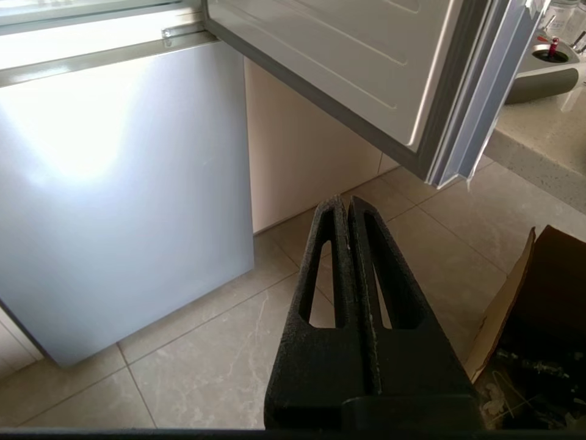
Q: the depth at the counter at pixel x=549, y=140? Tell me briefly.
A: Depth: 45.9 cm.
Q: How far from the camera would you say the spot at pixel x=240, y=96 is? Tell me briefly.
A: 88.2 cm.
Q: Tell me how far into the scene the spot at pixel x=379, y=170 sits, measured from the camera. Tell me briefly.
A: Close to 157.2 cm.
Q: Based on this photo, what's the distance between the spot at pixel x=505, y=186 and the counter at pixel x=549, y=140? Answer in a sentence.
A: I'd say 133.8 cm.
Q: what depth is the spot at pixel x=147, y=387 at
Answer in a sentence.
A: It's about 104.8 cm away.
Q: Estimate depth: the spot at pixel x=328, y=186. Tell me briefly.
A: Depth: 142.2 cm.
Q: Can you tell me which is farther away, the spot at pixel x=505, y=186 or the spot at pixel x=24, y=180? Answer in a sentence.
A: The spot at pixel x=505, y=186 sits farther back.
